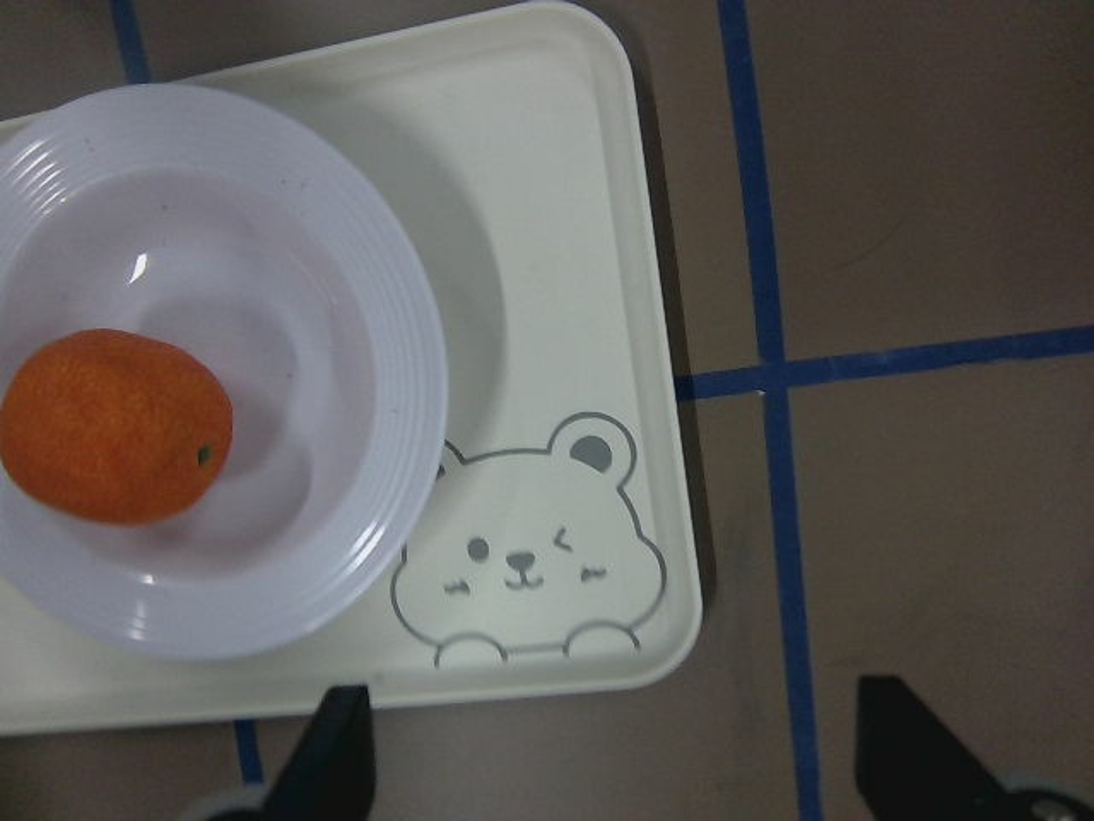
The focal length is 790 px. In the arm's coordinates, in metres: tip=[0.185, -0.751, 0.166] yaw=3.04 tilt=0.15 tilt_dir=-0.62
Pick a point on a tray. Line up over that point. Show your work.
Tray: at (544, 577)
Spot straight below the gripper: (637, 545)
Offset right in the image ≈ -0.039 m
Offset up in the image ≈ -0.013 m
Image right, in the arm's axes = (cos(yaw), sin(yaw)) = (cos(3.04), sin(3.04)) = (-0.995, 0.101)
Image up, in the arm's axes = (-sin(yaw), cos(yaw)) = (-0.101, -0.995)
Move = offset right × image right + offset up × image up = -0.039 × (-0.995, 0.101) + (-0.013) × (-0.101, -0.995) = (0.040, 0.009) m
New position = tip + move = (0.185, -0.751) + (0.040, 0.009) = (0.225, -0.742) m
Distance to move = √(0.040² + 0.009²) = 0.041 m
Lined up to begin with (within 0.02 m)? 0.041 ≥ 0.02, so no
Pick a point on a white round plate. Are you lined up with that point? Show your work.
White round plate: at (180, 214)
Spot straight below the gripper: (637, 545)
Offset right in the image ≈ -0.172 m
Offset up in the image ≈ 0.134 m
Image right, in the arm's axes = (cos(yaw), sin(yaw)) = (cos(3.04), sin(3.04)) = (-0.995, 0.101)
Image up, in the arm's axes = (-sin(yaw), cos(yaw)) = (-0.101, -0.995)
Move = offset right × image right + offset up × image up = -0.172 × (-0.995, 0.101) + 0.134 × (-0.101, -0.995) = (0.158, -0.151) m
New position = tip + move = (0.185, -0.751) + (0.158, -0.151) = (0.343, -0.902) m
Distance to move = √(0.158² + (-0.151)²) = 0.219 m
Lined up (within 0.02 m)? 0.219 ≥ 0.02, so no
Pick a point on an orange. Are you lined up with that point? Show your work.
Orange: at (115, 419)
Spot straight below the gripper: (637, 545)
Offset right in the image ≈ -0.169 m
Offset up in the image ≈ 0.056 m
Image right, in the arm's axes = (cos(yaw), sin(yaw)) = (cos(3.04), sin(3.04)) = (-0.995, 0.101)
Image up, in the arm's axes = (-sin(yaw), cos(yaw)) = (-0.101, -0.995)
Move = offset right × image right + offset up × image up = -0.169 × (-0.995, 0.101) + 0.056 × (-0.101, -0.995) = (0.162, -0.073) m
New position = tip + move = (0.185, -0.751) + (0.162, -0.073) = (0.347, -0.824) m
Distance to move = √(0.162² + (-0.073)²) = 0.178 m
Lined up (within 0.02 m)? 0.178 ≥ 0.02, so no
